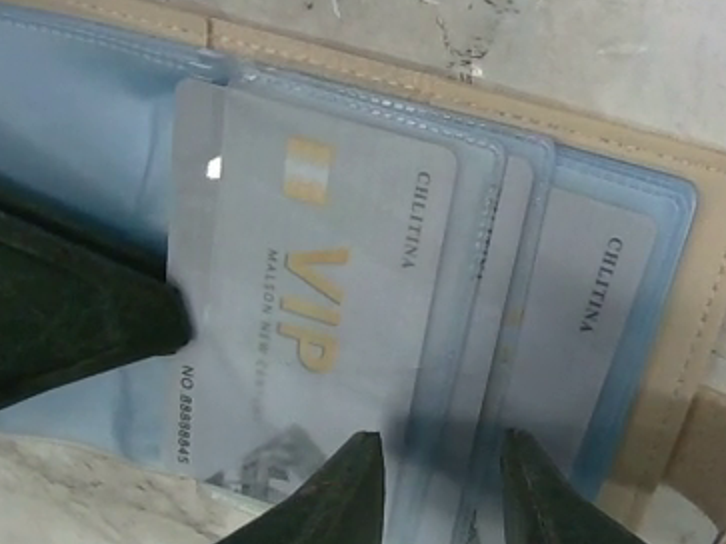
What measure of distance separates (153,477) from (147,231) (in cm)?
6.9

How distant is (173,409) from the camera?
0.18 m

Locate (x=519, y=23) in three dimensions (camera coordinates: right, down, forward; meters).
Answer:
(0.026, -0.041, 0.130)

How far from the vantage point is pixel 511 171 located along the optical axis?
132 millimetres

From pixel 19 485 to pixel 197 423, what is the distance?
7.5 centimetres

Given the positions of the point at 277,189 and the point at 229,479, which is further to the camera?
the point at 229,479

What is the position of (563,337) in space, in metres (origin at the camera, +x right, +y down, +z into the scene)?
(0.036, 0.011, 0.137)

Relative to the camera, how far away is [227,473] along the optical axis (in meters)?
0.18

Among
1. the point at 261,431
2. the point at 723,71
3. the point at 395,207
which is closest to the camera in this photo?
the point at 723,71

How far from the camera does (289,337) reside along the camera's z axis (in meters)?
0.16

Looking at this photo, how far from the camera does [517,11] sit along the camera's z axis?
0.13 metres

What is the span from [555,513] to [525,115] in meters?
0.07

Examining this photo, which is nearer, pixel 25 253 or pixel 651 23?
pixel 651 23

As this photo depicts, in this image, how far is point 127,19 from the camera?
0.16m

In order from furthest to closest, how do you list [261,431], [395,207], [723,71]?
[261,431] → [395,207] → [723,71]

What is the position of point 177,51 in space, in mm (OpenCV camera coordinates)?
(-34, -40, 155)

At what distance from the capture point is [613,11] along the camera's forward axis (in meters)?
0.12

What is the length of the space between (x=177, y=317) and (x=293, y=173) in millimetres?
40

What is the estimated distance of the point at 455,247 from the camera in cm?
13.9

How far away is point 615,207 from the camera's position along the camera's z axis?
0.420 ft

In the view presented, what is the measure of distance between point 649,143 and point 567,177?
0.01m

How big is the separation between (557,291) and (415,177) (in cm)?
3.2

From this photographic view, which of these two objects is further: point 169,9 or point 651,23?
point 169,9
